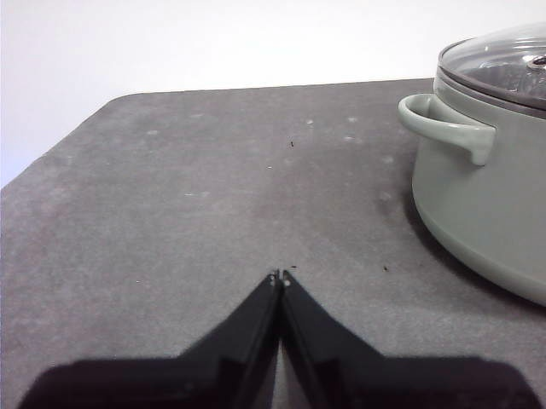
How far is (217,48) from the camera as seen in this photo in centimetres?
74.5

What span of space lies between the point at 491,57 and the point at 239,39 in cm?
50.5

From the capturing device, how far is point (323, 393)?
0.066m

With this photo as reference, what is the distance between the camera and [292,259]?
0.329 m

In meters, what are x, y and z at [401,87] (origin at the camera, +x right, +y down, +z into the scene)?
(0.221, -0.214, 0.704)

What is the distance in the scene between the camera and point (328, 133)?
554 mm

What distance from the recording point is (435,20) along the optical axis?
27.82 inches

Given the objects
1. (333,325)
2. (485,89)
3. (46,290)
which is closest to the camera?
(333,325)

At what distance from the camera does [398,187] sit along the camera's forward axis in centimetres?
41.6

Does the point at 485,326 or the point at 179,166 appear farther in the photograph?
the point at 179,166

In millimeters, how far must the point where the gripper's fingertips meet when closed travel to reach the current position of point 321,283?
175

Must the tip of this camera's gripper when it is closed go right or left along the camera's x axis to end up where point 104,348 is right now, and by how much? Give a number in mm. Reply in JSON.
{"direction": "left", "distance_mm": 118}

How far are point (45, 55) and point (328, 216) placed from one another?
2.252 feet

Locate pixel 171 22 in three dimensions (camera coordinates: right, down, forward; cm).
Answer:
(-19.9, -33.9, 72.1)

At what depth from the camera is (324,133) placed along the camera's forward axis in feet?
1.821

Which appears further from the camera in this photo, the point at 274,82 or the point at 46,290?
the point at 274,82

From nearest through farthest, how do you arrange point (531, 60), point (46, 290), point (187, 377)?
point (187, 377)
point (46, 290)
point (531, 60)

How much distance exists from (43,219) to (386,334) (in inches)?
14.09

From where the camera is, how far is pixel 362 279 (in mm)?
302

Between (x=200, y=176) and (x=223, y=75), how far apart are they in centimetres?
37.9

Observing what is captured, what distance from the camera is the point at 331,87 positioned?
0.738m

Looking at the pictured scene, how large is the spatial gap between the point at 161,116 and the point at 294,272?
46.3cm

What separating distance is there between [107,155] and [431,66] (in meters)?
0.606

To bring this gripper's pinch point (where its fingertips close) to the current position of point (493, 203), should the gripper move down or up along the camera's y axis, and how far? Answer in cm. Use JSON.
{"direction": "up", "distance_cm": 2.8}

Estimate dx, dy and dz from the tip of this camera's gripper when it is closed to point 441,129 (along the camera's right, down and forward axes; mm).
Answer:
(100, -73, 108)

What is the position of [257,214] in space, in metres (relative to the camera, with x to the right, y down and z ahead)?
(-0.022, 0.009, 0.390)

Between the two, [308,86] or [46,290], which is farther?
[308,86]
